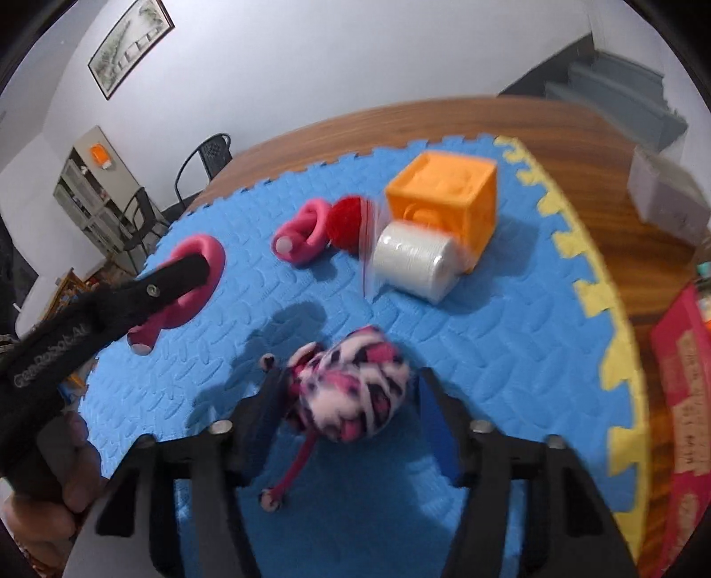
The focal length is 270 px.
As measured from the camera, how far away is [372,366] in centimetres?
10.3

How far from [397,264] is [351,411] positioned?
0.262ft

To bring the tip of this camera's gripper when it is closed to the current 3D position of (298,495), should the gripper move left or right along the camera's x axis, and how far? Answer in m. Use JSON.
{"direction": "left", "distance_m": 0.027}

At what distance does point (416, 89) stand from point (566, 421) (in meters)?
1.866

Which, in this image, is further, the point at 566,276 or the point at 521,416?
the point at 566,276

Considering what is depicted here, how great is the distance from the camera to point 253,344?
183 mm

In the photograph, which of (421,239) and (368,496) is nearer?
(368,496)

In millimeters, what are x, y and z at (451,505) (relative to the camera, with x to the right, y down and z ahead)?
(45, 89, 90)

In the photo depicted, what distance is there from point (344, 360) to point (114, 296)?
92mm

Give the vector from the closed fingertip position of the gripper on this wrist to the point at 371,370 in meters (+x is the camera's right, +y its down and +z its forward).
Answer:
(0.007, -0.011, -0.029)

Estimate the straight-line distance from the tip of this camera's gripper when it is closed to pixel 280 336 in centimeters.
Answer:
7.0

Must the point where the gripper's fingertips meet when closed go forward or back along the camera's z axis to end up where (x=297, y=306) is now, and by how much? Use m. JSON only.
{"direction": "forward", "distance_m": 0.061}

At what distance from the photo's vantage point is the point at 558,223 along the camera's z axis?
0.515 feet

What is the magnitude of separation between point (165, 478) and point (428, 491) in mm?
105

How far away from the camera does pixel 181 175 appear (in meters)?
2.039

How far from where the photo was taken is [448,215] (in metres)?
0.133

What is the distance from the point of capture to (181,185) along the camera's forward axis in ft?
6.999

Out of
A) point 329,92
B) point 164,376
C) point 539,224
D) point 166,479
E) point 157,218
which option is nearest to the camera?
point 166,479

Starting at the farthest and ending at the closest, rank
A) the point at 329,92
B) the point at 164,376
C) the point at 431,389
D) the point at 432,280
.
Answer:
the point at 329,92 → the point at 164,376 → the point at 432,280 → the point at 431,389

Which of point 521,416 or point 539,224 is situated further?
point 539,224

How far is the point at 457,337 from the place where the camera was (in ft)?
0.454

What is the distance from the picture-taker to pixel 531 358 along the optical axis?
116mm

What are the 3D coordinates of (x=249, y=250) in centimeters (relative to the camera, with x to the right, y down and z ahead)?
(-10.1, -5.3, 25.9)

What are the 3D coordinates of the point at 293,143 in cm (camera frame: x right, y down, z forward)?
(-12.4, -35.3, 52.2)

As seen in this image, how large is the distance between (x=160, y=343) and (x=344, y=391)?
22.8 cm

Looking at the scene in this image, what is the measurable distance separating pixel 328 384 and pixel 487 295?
107mm

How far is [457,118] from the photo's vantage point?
370 millimetres
